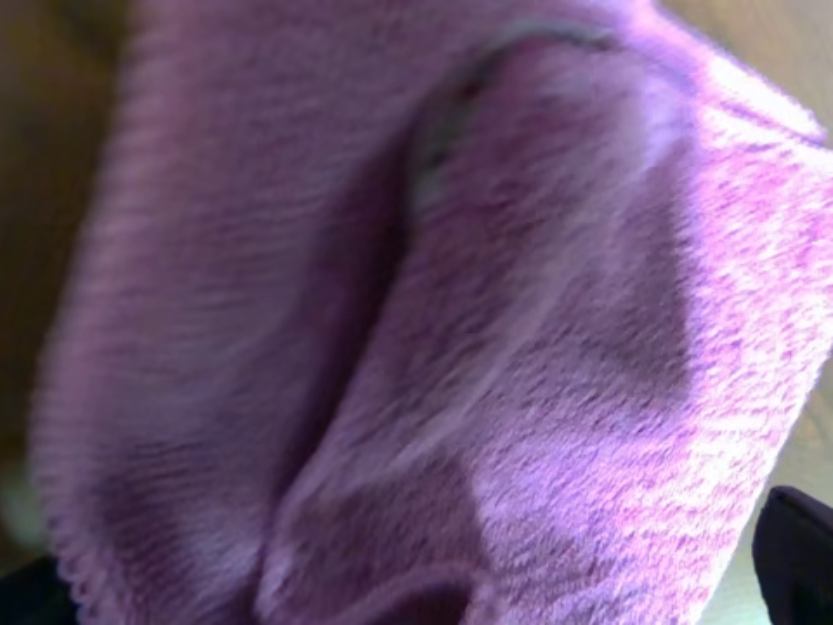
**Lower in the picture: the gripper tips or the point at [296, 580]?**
the point at [296, 580]

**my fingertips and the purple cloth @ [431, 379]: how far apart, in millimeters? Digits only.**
25

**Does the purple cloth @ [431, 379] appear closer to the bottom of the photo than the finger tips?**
no

